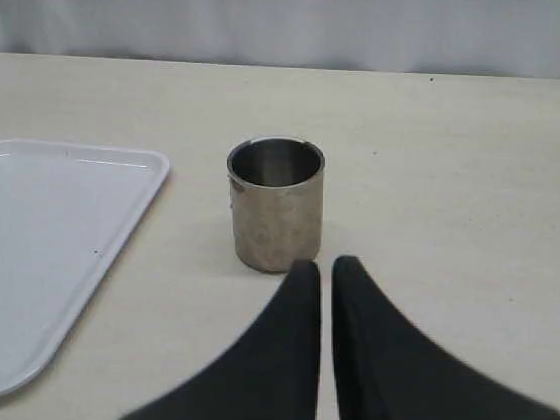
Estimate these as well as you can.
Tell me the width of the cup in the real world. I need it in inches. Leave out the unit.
2.7
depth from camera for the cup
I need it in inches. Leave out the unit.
13.3
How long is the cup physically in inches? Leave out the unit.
4.1
